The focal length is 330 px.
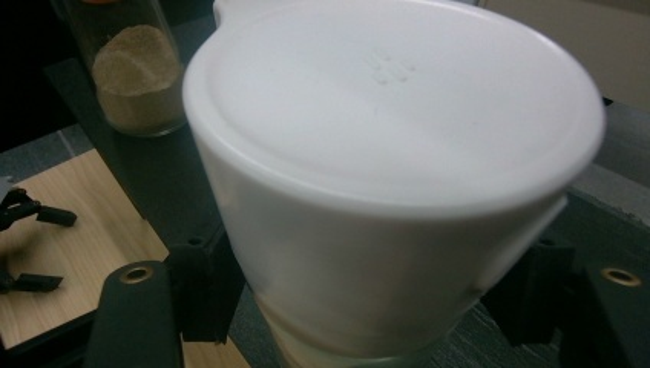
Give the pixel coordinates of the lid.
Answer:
(391, 154)

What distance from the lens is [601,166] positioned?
1.388 m

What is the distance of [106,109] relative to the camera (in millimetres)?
216

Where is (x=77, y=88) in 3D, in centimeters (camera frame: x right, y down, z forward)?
(-20.4, -7.9, 27.3)

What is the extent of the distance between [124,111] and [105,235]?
0.297 m

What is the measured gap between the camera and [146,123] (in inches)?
8.53

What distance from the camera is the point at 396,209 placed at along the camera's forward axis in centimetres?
4.1

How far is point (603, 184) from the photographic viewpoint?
132.0cm

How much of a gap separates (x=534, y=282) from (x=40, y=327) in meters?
0.471

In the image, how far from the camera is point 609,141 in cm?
148.7

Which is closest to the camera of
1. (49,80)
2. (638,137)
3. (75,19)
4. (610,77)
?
(75,19)

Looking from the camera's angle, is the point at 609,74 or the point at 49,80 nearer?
the point at 49,80

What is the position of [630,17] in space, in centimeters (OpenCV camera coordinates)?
(90.7, -49.2, 98.6)

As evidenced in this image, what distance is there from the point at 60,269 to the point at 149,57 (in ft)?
1.141

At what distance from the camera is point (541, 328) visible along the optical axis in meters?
0.075

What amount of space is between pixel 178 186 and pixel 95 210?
354 mm

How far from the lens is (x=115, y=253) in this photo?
0.416m

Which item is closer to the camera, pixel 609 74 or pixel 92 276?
pixel 92 276
